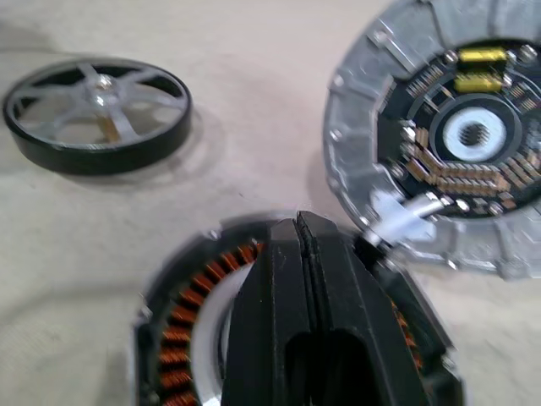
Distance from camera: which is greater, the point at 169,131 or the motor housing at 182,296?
point at 169,131
